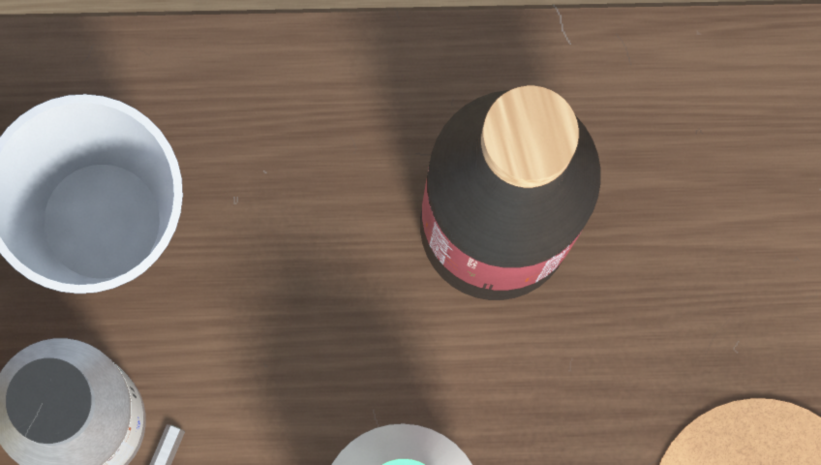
Estimate the distance that separates the bottle at (x=507, y=192) and the cup at (x=86, y=194). Reply in plain English.
Answer: I get 248 mm.
Which is closer to where the photo was taken from, the bottle at (x=507, y=192) or the cup at (x=86, y=194)? Reply in plain English.
Answer: the bottle
Depth of the point at (x=73, y=181) from the viewer? Reply in plain English.
Answer: The depth is 1120 mm.
what is distance of the point at (x=772, y=231) to the camera
Reply in plain English.
Answer: It's about 1127 mm away.
How far is the point at (x=772, y=231) from the point at (x=511, y=78)? Reply in plain English.
Answer: Best guess: 120 mm.
Say the depth of the point at (x=551, y=263). Reply in plain English.
Answer: Around 1035 mm.
